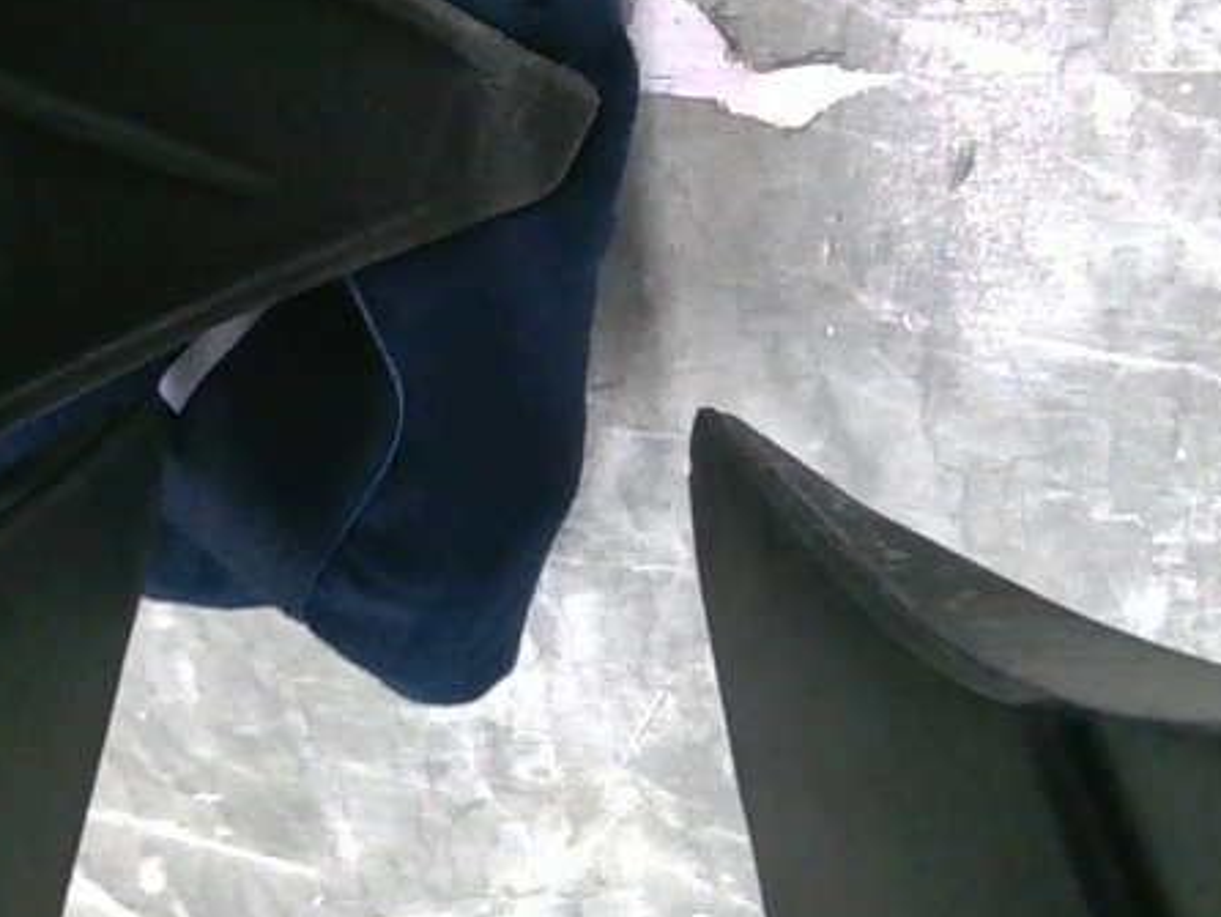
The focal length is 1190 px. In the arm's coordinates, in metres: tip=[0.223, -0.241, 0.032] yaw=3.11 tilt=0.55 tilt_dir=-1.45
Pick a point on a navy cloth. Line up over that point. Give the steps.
Navy cloth: pixel (381, 431)
Where the gripper would land: (422, 433)
Error right in the picture ≈ -0.004 m
Error up in the picture ≈ 0.004 m
Picture right, in the arm's axes = (cos(yaw), sin(yaw)) = (cos(3.11), sin(3.11)) = (-1.000, 0.032)
Picture up, in the arm's axes = (-sin(yaw), cos(yaw)) = (-0.032, -1.000)
Move = error right × picture right + error up × picture up = -0.004 × (-1.000, 0.032) + 0.004 × (-0.032, -1.000) = (0.004, -0.004) m
Target = tip + move = (0.223, -0.241) + (0.004, -0.004) = (0.227, -0.245) m
Length of the move = √(0.004² + (-0.004)²) = 0.006 m
Lined up before the move (within 0.02 m)? 0.006 < 0.02, so yes
